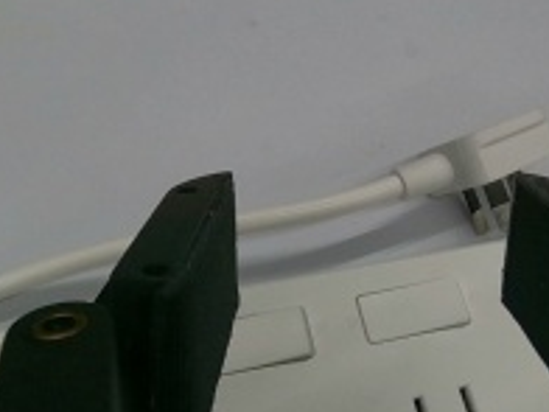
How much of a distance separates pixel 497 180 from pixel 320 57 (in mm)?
87

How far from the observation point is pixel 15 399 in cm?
6.3

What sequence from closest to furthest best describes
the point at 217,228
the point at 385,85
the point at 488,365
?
the point at 217,228 < the point at 488,365 < the point at 385,85

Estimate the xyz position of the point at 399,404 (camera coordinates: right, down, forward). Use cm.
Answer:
(3.1, 5.0, 14.9)

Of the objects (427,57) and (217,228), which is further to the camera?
(427,57)

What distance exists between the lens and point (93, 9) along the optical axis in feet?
0.80

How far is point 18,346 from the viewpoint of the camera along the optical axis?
71 millimetres

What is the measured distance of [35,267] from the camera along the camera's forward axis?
0.583 feet

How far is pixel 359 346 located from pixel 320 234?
52mm

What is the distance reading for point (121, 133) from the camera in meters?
0.22

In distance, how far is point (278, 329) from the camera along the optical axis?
157 mm

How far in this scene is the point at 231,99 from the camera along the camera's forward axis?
22.4 centimetres

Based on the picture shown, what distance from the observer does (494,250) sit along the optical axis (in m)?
0.17

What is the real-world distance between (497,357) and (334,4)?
0.519ft

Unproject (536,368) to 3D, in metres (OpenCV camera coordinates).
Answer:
(0.069, 0.043, 0.153)

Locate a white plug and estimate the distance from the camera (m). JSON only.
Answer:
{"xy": [488, 155], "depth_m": 0.175}

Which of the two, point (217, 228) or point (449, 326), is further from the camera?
point (449, 326)

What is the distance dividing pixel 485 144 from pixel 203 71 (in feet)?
0.36
